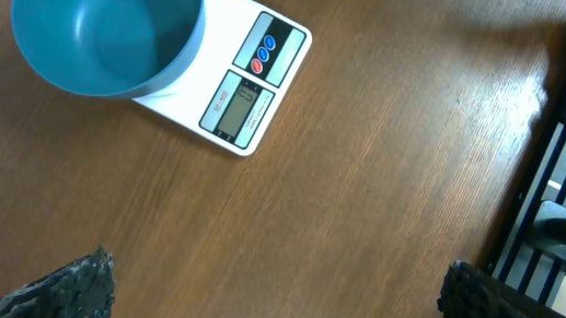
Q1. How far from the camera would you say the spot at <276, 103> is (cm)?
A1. 37 centimeters

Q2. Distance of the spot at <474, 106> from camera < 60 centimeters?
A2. yes

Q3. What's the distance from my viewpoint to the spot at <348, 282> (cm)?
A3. 36 centimeters

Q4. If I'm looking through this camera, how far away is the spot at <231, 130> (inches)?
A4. 14 inches

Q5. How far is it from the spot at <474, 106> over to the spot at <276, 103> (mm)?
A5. 211 millimeters

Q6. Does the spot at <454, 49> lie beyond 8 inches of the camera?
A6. yes

